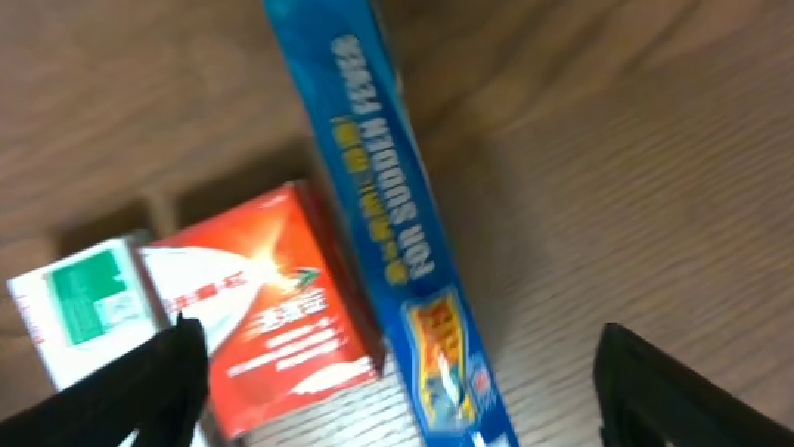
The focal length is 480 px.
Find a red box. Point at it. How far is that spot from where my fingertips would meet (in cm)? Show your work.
Where the fingertips would meet: pixel (399, 362), depth ≈ 9.5 cm
Red box: pixel (248, 270), depth ≈ 18.6 cm
Ahead = object depth − fingertip depth = 18.6 − 9.5 = 9.1 cm
Right of the fingertips ≈ -5.9 cm
Down from the fingertips ≈ -0.2 cm
Straight-line distance = √(ahead² + right² + down²) = √(9.1² + (-5.9)² + (-0.2)²) = 10.8 cm
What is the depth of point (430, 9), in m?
0.209
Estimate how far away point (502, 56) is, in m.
0.209
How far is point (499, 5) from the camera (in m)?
0.208
